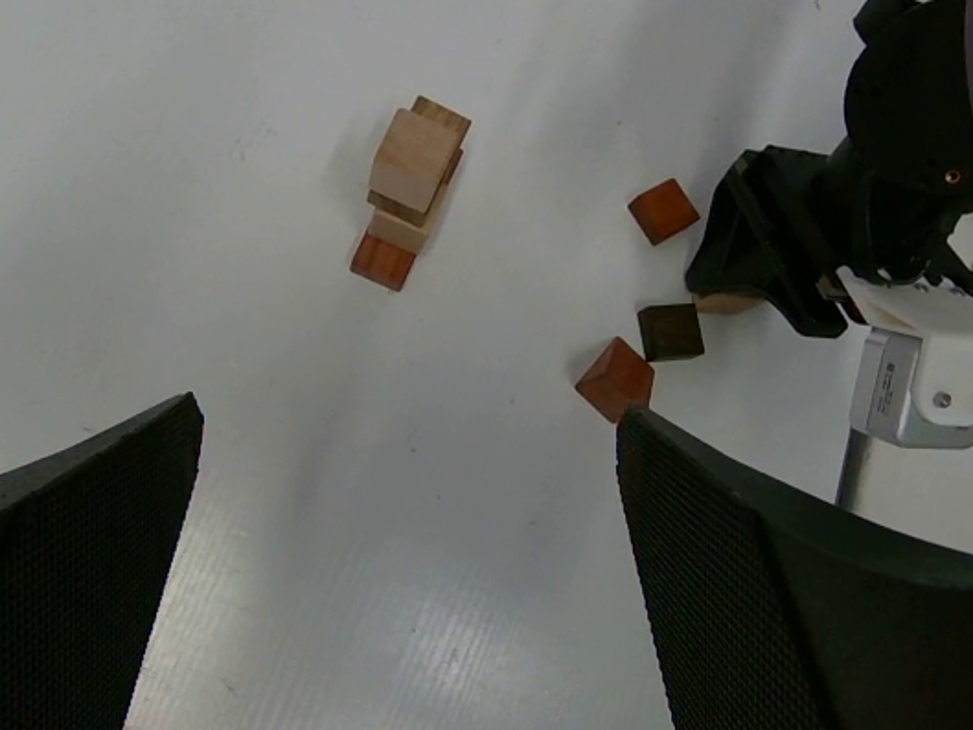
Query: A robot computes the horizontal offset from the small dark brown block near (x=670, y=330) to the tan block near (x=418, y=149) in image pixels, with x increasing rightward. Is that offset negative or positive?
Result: negative
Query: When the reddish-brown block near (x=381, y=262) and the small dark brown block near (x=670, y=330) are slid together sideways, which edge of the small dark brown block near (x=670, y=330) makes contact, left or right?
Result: left
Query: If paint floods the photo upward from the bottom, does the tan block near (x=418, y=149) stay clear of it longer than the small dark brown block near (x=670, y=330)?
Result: yes
